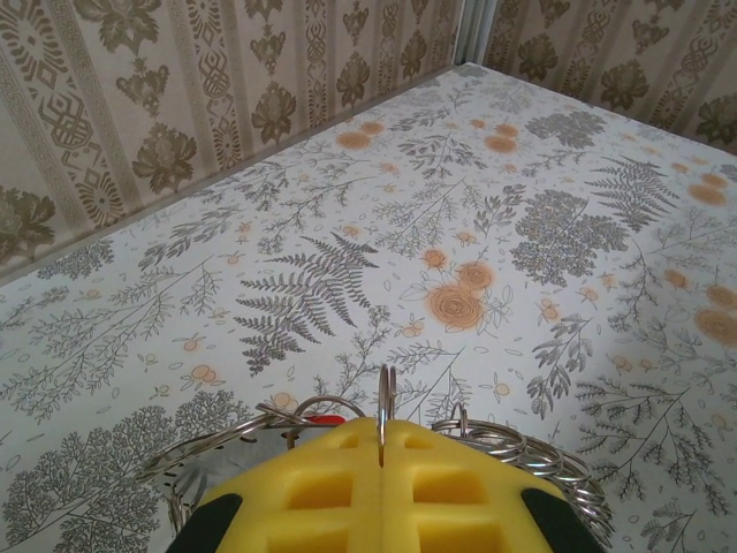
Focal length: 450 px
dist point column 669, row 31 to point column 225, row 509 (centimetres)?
77.6 centimetres.
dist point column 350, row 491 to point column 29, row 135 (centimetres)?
40.2 centimetres.
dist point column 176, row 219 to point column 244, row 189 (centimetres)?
7.4 centimetres.
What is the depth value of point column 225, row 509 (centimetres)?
6.0 centimetres.
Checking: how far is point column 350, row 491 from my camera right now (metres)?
0.067 metres.
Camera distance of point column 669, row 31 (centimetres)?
60.1 centimetres.
